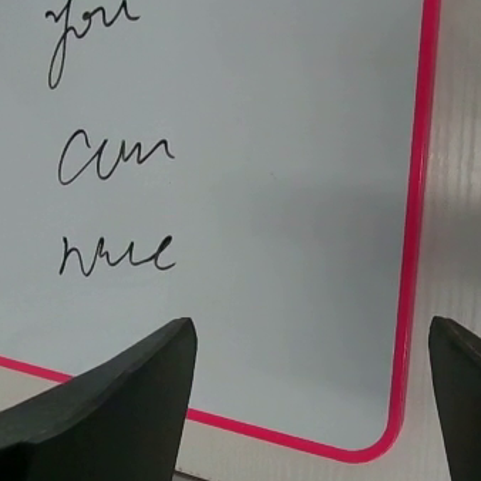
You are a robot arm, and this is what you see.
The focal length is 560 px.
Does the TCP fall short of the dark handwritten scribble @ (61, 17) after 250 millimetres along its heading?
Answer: no
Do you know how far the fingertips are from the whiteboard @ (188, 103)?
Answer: 155 millimetres
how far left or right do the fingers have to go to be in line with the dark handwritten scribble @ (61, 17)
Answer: 127 millimetres to the left
